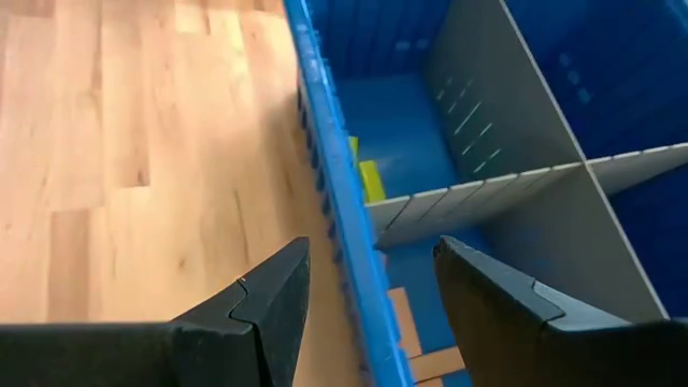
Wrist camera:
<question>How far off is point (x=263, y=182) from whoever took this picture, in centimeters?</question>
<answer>43.0 centimeters.</answer>
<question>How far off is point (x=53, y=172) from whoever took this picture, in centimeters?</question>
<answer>34.8 centimeters.</answer>
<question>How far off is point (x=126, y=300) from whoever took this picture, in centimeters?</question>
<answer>32.6 centimeters.</answer>
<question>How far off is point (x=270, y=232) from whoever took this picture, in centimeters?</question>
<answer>40.6 centimeters.</answer>
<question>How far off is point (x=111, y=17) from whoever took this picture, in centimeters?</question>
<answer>44.3 centimeters.</answer>
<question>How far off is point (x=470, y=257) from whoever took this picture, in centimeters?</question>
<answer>8.8 centimeters.</answer>
